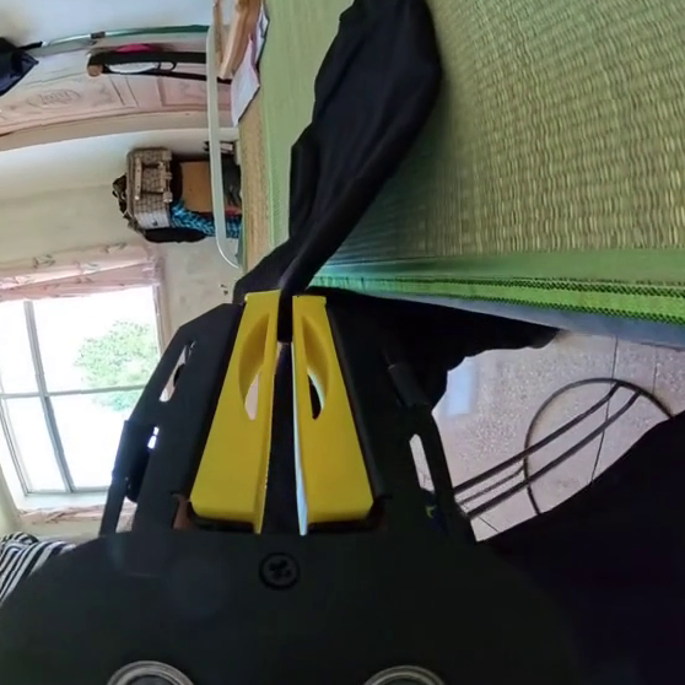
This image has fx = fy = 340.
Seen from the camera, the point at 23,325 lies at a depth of 9.3 feet.
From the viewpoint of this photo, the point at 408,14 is 0.8 feet away.
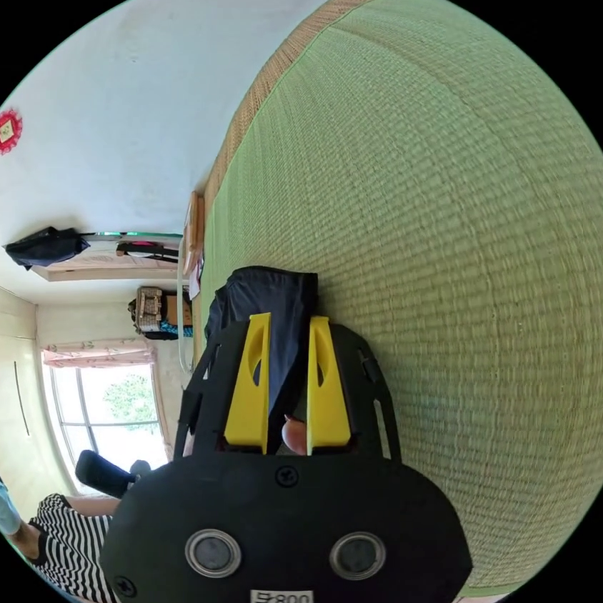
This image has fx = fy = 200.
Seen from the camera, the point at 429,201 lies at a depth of 0.4 feet.
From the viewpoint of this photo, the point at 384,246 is 0.5 feet away.
